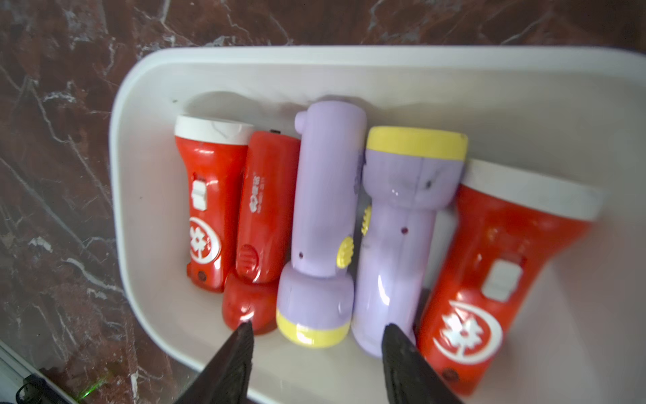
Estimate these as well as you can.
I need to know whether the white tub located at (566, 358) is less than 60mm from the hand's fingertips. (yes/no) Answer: no
